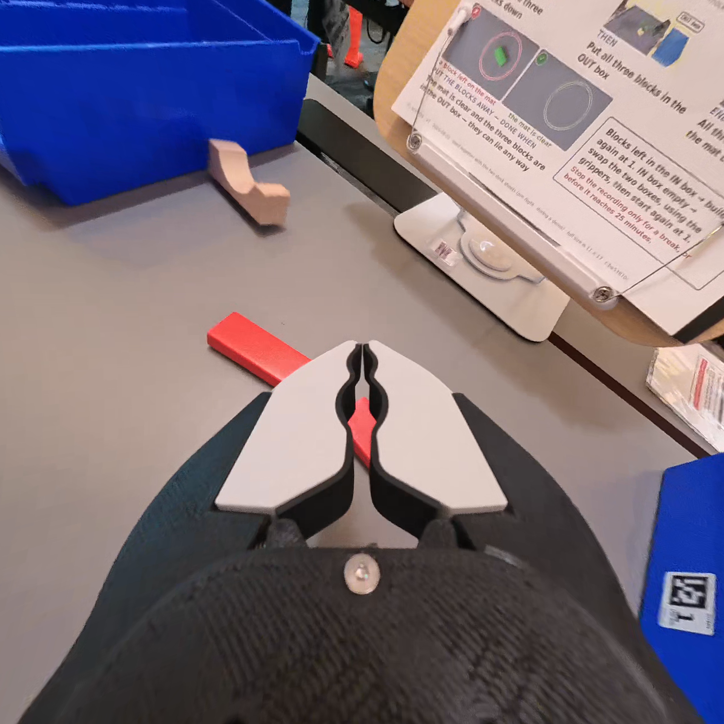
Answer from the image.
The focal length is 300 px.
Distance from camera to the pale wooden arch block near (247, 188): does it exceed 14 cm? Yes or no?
yes
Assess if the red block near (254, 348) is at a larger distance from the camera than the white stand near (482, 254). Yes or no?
no
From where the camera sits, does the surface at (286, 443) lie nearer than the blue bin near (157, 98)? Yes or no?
yes
